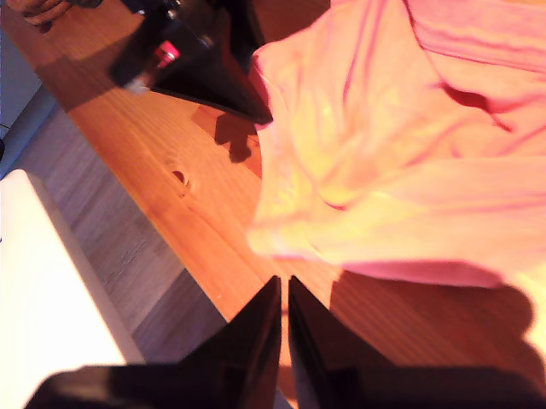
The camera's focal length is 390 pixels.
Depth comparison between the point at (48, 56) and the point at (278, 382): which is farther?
the point at (48, 56)
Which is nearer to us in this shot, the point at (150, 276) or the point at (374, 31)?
the point at (374, 31)
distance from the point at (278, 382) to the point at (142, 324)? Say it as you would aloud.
one hundred nine centimetres
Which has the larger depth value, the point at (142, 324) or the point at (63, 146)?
the point at (63, 146)
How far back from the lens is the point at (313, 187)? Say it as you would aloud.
twenty-five centimetres
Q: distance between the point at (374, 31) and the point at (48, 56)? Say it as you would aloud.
forty-six centimetres
